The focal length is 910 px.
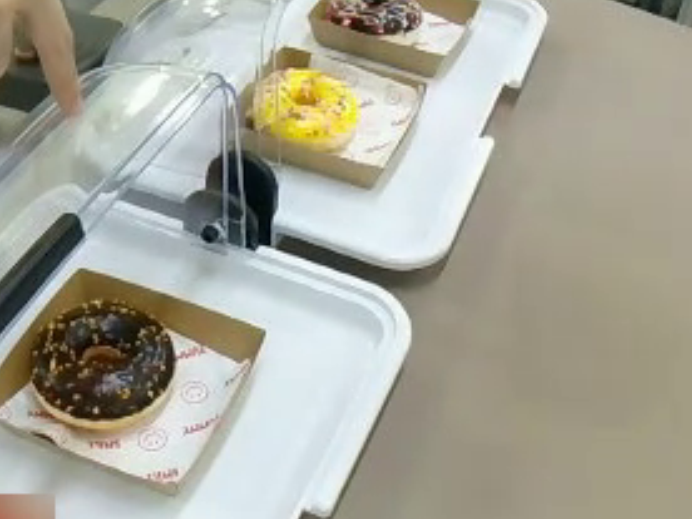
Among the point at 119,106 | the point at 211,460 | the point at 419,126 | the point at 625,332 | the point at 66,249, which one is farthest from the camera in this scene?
the point at 419,126

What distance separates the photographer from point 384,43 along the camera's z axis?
84.3 cm

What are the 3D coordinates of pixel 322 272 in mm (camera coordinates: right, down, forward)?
(-16, 8, 631)

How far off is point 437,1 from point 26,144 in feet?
1.90

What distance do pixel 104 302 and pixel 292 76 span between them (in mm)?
294

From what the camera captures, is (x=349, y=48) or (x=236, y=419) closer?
(x=236, y=419)

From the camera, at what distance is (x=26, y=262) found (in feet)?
1.23

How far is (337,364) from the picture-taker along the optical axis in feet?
1.97

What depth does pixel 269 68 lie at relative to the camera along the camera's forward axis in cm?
79.3

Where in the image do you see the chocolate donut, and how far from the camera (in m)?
[101,359], 0.554 m

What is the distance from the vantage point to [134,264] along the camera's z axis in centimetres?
64.8

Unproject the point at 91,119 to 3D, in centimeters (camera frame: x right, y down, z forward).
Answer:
(-13.6, -7.8, 47.7)

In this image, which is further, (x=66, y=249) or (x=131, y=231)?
(x=131, y=231)

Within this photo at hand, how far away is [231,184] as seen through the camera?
0.62m

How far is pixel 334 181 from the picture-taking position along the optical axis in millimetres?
725

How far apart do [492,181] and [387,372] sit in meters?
0.25

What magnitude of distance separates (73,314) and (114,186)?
0.16 metres

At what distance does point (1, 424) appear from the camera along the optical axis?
0.54 m
